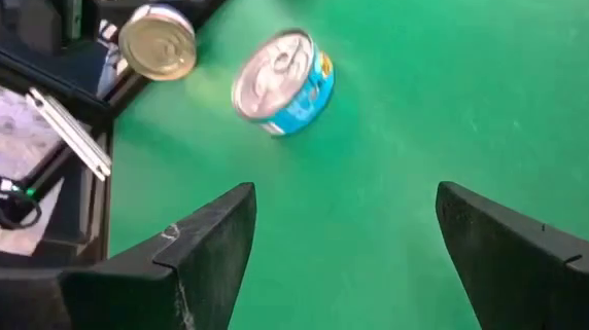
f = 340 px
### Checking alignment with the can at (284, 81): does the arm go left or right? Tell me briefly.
Horizontally, the can at (284, 81) is offset from the gripper to the left.

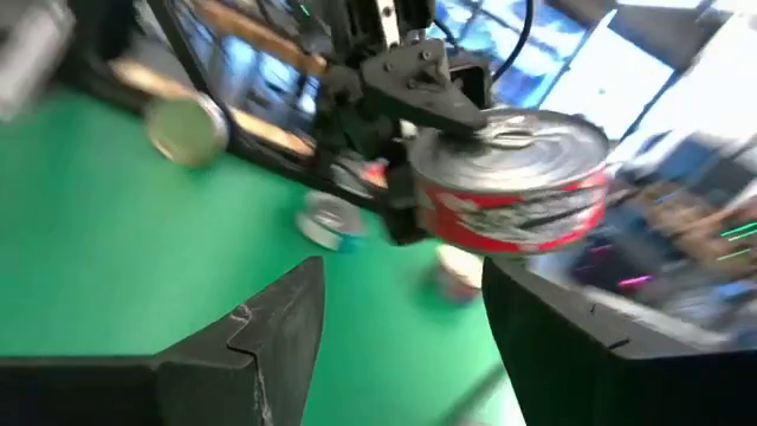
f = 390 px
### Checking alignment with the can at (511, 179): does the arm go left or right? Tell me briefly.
Horizontally, the can at (511, 179) is offset from the gripper to the right.

